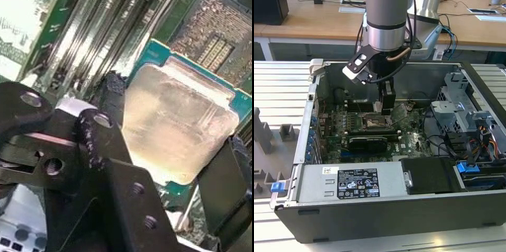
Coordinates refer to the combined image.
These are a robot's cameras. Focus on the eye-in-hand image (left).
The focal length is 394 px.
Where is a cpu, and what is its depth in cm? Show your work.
Location: (177, 122)
Edges: (125, 94), (219, 149)
Size in the image = √((219 − 125)² + (149 − 94)²) = 109 px
Physical size ≈ 4.1 cm
Distance = focal length × physical size / size in the image = 394 × 4.1 / 109 = 14.8 cm
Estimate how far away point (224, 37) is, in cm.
20.7
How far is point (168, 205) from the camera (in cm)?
27.6
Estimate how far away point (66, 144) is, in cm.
10.6
